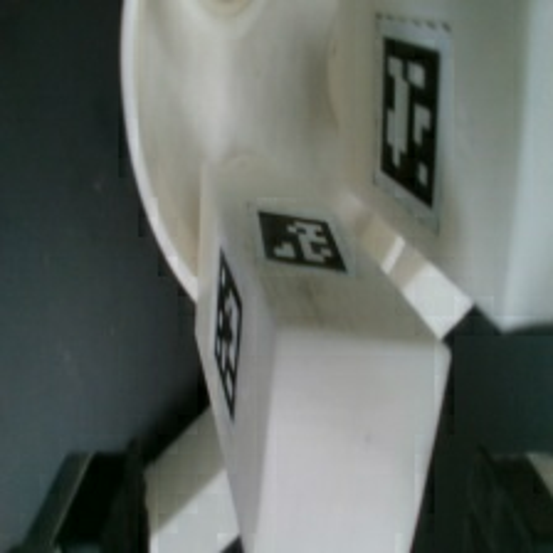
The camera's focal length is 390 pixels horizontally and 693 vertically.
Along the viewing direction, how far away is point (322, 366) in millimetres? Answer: The depth of point (322, 366) is 75 mm.
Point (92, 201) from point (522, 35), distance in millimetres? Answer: The distance from point (92, 201) to point (522, 35) is 140 mm.
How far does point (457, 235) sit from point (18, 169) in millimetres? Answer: As the crow flies, point (18, 169) to point (457, 235) is 147 mm.
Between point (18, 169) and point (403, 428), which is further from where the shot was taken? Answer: When point (403, 428) and point (18, 169) are compared by camera distance, the farther is point (18, 169).
